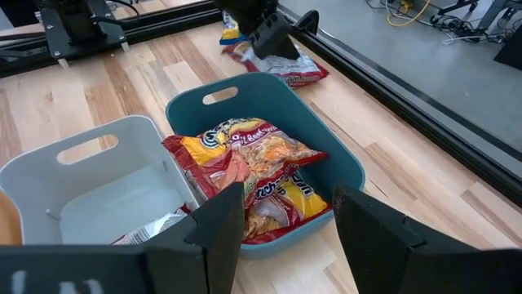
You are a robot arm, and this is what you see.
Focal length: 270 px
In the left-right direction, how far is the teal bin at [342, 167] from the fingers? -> Right by 69 mm
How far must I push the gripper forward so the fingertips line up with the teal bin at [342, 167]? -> Around 158 mm
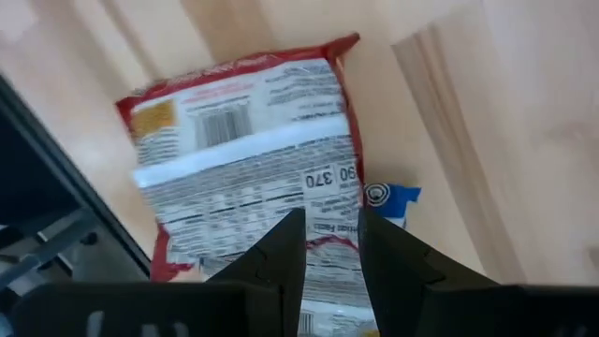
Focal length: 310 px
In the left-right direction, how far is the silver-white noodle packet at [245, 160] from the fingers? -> Left by 33 mm
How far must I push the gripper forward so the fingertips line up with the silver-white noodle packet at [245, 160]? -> Around 17 mm
